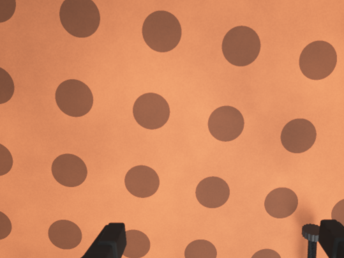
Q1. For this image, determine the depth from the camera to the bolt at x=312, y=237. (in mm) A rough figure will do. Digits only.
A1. 138

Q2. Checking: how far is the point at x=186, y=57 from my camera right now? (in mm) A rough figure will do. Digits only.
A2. 137

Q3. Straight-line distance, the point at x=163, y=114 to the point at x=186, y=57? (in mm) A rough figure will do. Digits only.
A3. 32

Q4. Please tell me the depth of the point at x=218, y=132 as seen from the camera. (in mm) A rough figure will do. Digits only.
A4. 143

